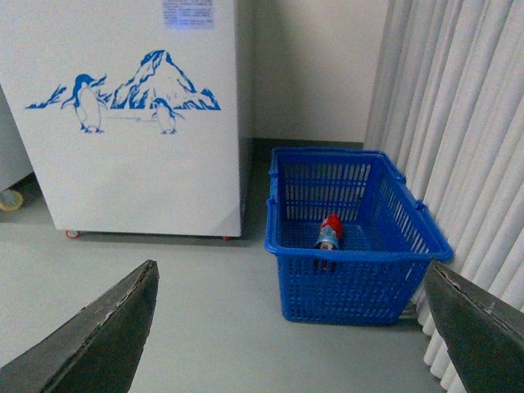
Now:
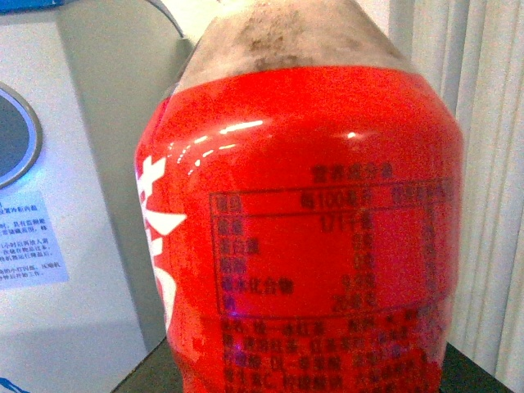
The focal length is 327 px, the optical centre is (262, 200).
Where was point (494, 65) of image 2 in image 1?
out of view
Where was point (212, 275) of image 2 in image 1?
moved
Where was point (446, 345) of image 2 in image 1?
on the gripper
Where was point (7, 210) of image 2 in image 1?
out of view
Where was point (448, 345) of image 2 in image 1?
on the gripper
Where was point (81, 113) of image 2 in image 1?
out of view
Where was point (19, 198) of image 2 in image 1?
out of view
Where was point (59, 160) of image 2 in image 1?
out of view
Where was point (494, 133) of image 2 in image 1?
out of view
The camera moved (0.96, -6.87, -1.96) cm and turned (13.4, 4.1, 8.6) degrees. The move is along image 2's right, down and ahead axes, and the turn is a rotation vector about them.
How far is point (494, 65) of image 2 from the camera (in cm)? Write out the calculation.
Same point in image 1: out of view, so can't triangulate
Depth: about 39.3 cm
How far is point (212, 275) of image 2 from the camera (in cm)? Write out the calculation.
Same point in image 1: it moved, so can't triangulate
Depth: about 6.0 cm
